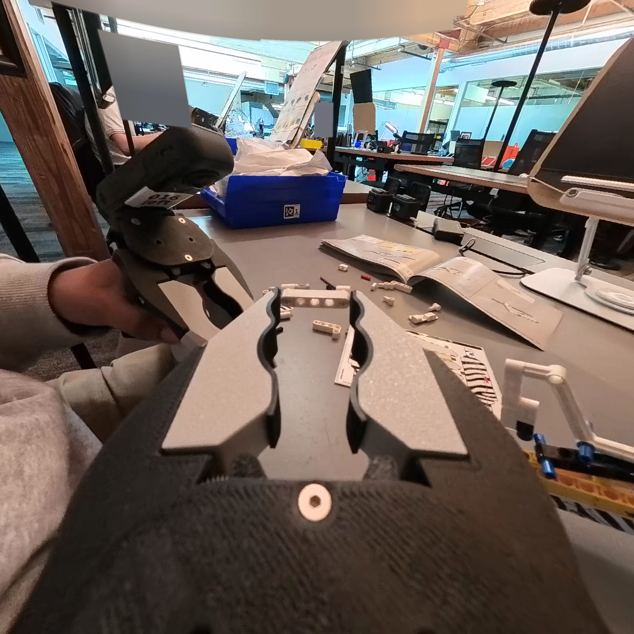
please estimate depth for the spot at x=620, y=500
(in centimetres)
About 12.8 cm from the camera.

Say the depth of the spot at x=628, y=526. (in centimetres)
13.0 cm, roughly.

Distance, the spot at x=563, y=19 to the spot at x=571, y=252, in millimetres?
I get 5675 mm.

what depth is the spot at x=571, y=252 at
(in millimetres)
About 1653 mm from the camera.

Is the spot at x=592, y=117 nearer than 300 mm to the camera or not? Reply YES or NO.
NO

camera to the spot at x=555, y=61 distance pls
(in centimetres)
That's 454.1 cm.

